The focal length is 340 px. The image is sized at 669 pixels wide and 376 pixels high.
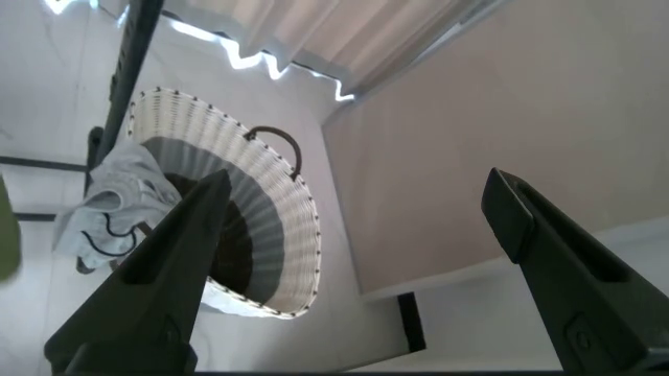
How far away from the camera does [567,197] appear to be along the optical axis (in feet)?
2.94

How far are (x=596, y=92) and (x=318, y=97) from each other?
1111mm

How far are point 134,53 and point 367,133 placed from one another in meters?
1.03

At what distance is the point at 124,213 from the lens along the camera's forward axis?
1.633 feet

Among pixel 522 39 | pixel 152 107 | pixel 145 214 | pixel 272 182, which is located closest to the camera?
pixel 145 214

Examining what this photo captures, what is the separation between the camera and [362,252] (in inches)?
53.97

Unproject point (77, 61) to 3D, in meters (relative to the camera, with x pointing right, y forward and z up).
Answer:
(-0.768, 1.012, 0.386)

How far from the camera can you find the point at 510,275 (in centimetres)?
110.5

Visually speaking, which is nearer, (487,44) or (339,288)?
(487,44)

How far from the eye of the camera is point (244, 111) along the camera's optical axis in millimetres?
1357

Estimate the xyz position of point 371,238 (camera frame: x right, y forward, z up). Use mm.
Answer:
(158, 1345, -199)

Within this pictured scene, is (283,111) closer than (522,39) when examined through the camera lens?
No

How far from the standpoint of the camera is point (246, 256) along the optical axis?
0.97m

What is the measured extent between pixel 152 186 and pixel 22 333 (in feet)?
1.76

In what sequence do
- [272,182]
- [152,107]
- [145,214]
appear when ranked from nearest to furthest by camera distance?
[145,214] < [152,107] < [272,182]

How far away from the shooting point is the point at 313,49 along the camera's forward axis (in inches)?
61.16

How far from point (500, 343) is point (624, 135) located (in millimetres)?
728

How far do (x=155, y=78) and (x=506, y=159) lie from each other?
1.17 m

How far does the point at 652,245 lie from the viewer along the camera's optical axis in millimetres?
816

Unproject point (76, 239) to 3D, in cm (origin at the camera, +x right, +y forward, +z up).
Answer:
(-38.9, 51.1, -7.8)

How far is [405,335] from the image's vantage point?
1.40 meters

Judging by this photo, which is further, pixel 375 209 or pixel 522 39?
pixel 375 209

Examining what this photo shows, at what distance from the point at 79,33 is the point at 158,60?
0.737ft
